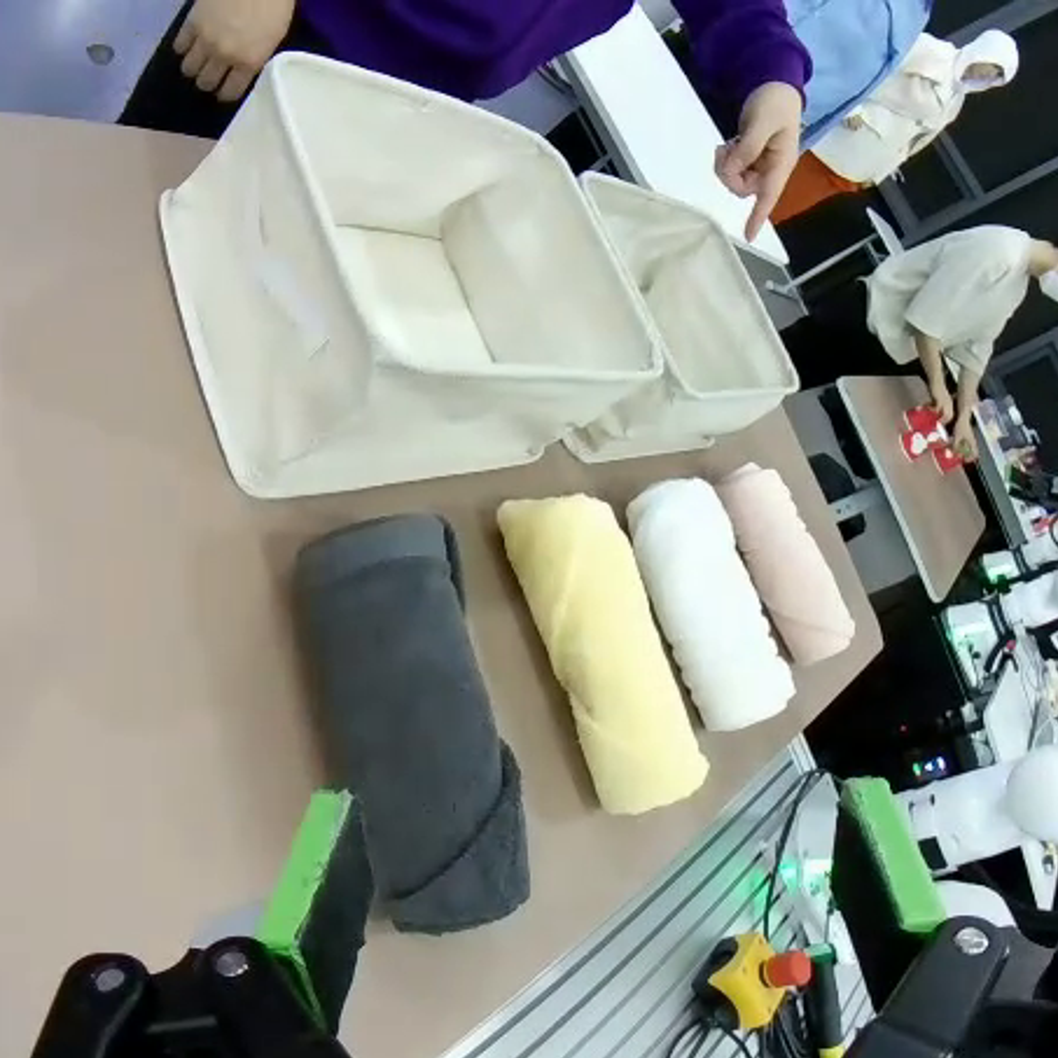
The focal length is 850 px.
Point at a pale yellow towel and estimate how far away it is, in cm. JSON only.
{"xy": [568, 543], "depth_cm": 54.9}
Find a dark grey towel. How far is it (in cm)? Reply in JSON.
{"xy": [416, 748], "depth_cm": 38.6}
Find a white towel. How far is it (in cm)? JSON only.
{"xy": [697, 582], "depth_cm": 66.5}
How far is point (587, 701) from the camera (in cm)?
54.1
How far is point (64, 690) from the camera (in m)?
0.32
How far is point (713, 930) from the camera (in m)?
0.85
